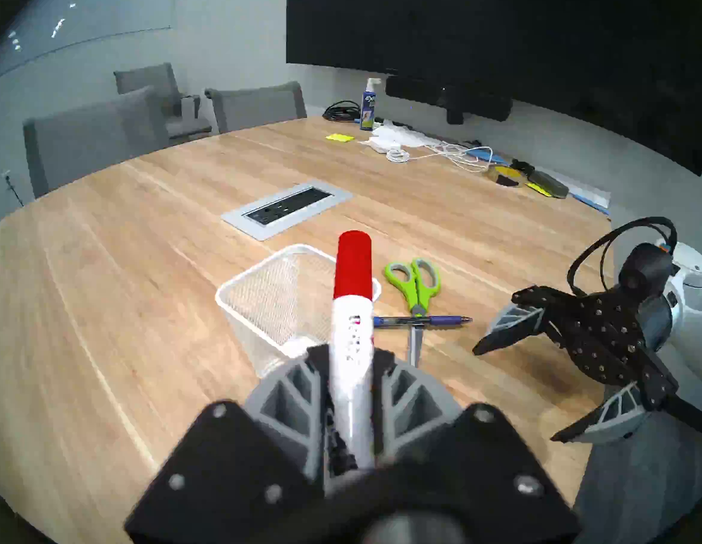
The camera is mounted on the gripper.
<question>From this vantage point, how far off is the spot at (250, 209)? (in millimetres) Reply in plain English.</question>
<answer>In camera coordinates, the spot at (250, 209) has a depth of 534 millimetres.</answer>
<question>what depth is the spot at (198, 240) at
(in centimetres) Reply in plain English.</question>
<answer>Relative to the camera, the spot at (198, 240) sits at a depth of 44.5 centimetres.</answer>
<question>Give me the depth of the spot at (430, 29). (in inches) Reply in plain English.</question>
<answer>In this image, the depth of the spot at (430, 29) is roughly 34.1 inches.</answer>
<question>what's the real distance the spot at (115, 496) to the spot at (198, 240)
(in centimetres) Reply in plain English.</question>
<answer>From the spot at (115, 496) to the spot at (198, 240) it is 35.9 centimetres.</answer>
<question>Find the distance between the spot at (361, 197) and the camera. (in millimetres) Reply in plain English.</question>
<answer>The spot at (361, 197) has a depth from the camera of 615 millimetres.</answer>
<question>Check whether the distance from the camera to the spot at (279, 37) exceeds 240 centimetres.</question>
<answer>no</answer>
